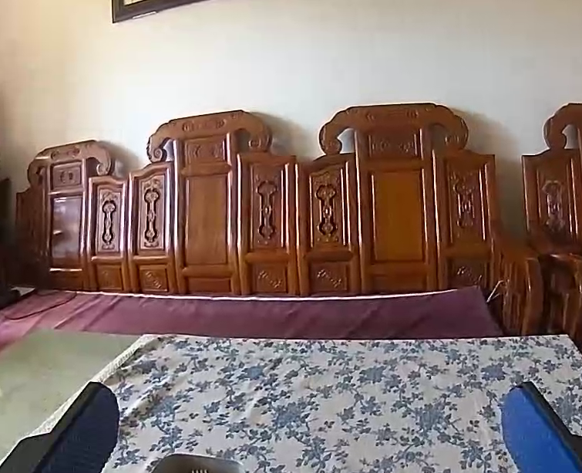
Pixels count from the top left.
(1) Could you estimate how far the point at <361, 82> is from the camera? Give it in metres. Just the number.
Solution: 1.649
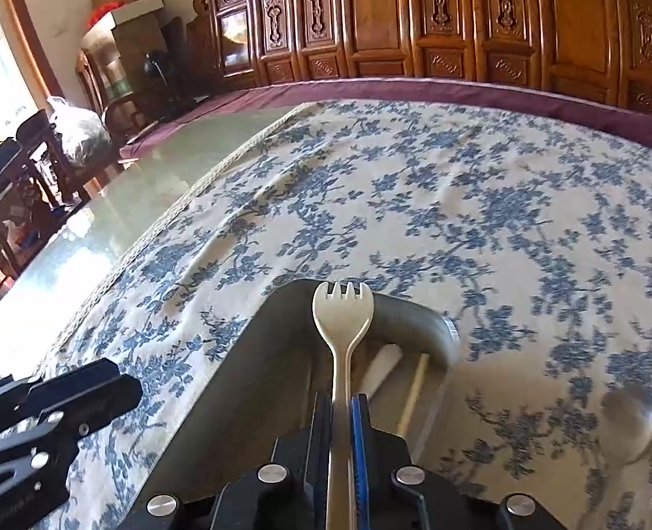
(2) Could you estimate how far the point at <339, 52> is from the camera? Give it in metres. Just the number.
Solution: 1.216
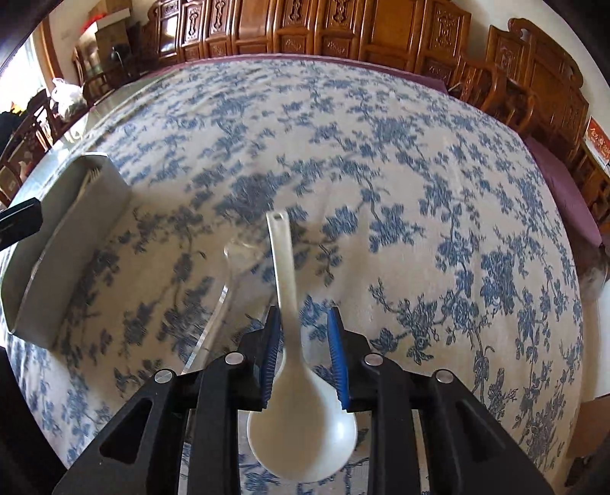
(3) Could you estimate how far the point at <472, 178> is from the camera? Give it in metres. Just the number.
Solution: 0.213
